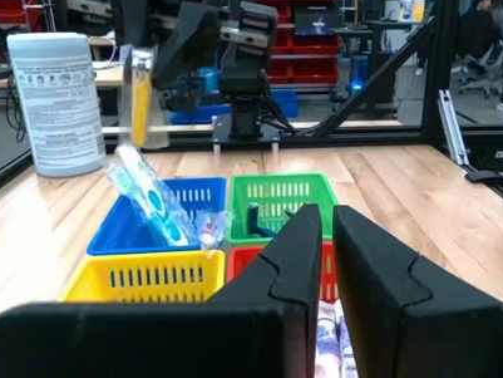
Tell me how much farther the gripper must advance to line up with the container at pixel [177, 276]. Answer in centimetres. Still 18.4 cm.
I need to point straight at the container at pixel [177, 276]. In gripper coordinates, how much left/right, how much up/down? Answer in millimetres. You'd move 104 mm left and 152 mm down.
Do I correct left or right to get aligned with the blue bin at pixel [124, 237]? Left for the blue bin at pixel [124, 237].
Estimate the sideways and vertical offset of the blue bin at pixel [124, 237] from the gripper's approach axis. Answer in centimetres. The gripper should go 17.0 cm left and 15.0 cm down.
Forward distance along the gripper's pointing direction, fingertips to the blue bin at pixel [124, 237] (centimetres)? That'd be 24.1 cm.
